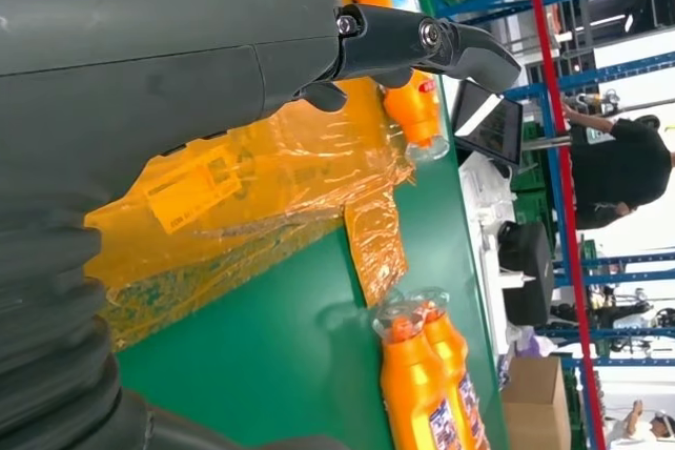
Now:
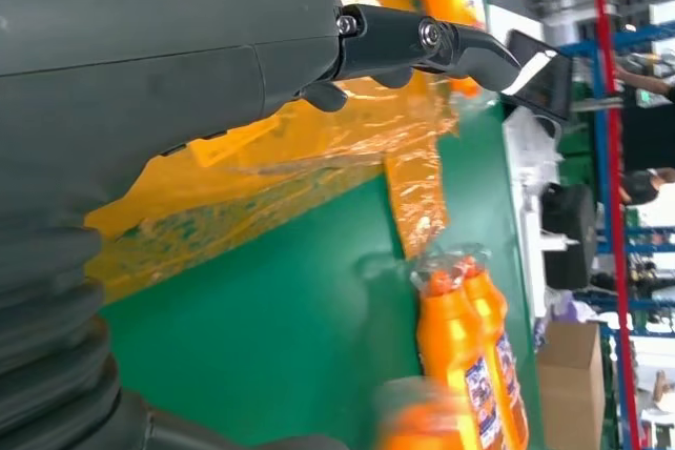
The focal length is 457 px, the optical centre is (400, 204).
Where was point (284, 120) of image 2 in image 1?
[245, 183]
